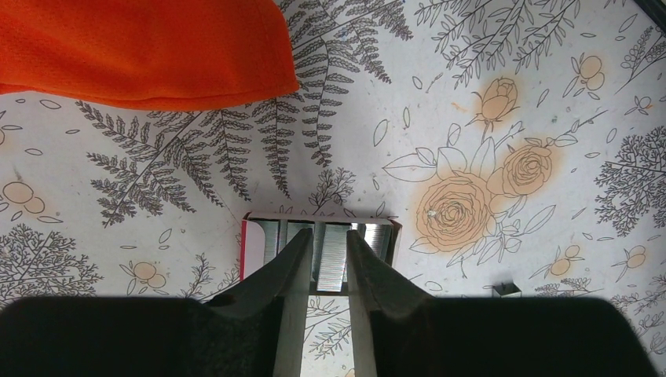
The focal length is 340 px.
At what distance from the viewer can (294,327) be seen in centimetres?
9.8

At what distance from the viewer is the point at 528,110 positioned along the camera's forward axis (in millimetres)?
155

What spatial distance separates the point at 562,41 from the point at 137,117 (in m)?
0.184

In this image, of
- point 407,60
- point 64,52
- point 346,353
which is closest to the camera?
point 64,52

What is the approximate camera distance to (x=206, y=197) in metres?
0.151

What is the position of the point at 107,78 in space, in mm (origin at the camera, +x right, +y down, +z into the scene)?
(-80, -40, 118)

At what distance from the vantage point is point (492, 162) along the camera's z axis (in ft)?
0.532

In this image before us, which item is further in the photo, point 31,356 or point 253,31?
point 253,31

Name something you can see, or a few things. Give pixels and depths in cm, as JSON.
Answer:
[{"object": "red-and-white card", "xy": [247, 253], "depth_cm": 15.4}]

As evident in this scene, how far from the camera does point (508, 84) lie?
0.492 feet

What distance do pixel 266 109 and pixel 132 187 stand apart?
68mm

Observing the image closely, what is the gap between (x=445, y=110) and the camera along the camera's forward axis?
0.151m

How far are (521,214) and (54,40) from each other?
206 millimetres

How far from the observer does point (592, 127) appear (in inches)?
6.38

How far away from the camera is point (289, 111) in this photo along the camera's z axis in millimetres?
143

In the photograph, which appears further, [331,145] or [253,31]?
[331,145]

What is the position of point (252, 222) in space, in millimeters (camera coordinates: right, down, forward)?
(-36, 13, 149)

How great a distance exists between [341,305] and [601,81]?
0.546ft
